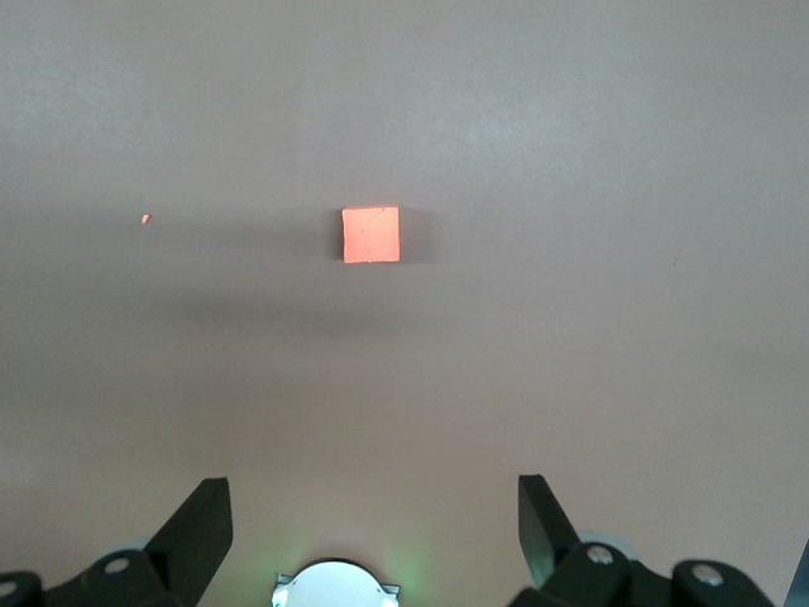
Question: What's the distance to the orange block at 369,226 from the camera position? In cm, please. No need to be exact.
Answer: 54 cm.

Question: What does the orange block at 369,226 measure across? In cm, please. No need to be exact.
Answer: 6 cm.

